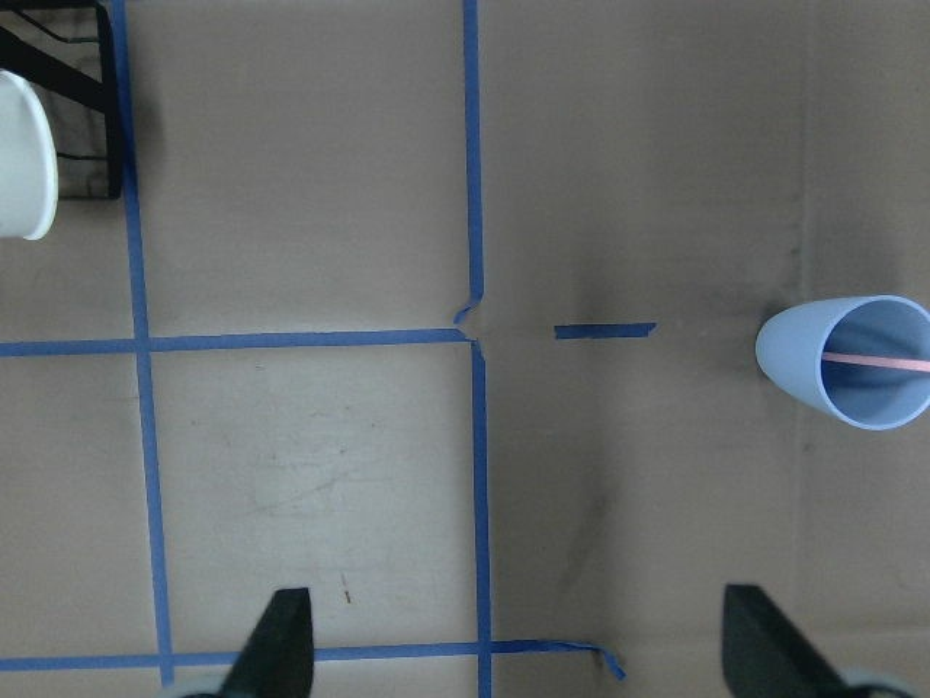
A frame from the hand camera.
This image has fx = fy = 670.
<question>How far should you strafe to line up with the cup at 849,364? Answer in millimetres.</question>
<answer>Right 253 millimetres</answer>
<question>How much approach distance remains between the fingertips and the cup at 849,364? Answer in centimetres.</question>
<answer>31.1 centimetres</answer>
